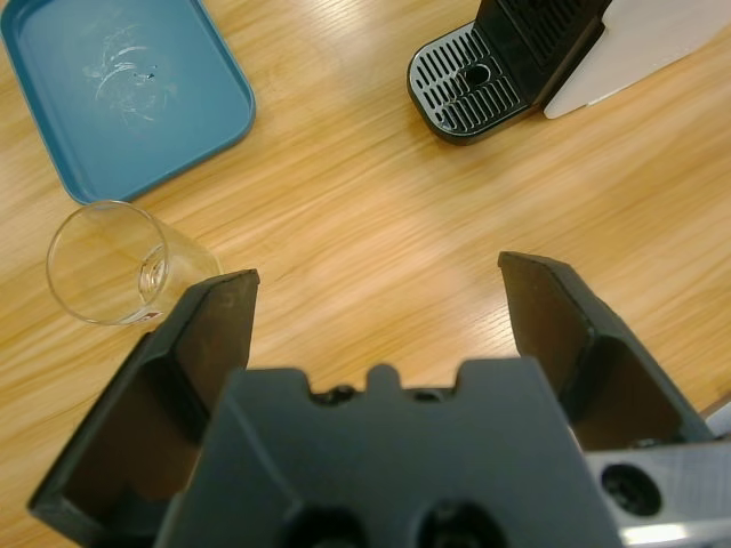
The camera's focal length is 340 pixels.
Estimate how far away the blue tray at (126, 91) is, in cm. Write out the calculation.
Real size ≈ 17.3 cm
Edges: (32, 117), (218, 32)
Size in the image = √((218 − 32)² + (117 − 32)²) = 205 px
Depth = focal length × real size / size in the image = 340 × 17.3 / 205 = 28.7 cm
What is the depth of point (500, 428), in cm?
4.9
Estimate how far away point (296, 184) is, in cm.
28.0
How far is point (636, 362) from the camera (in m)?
0.070
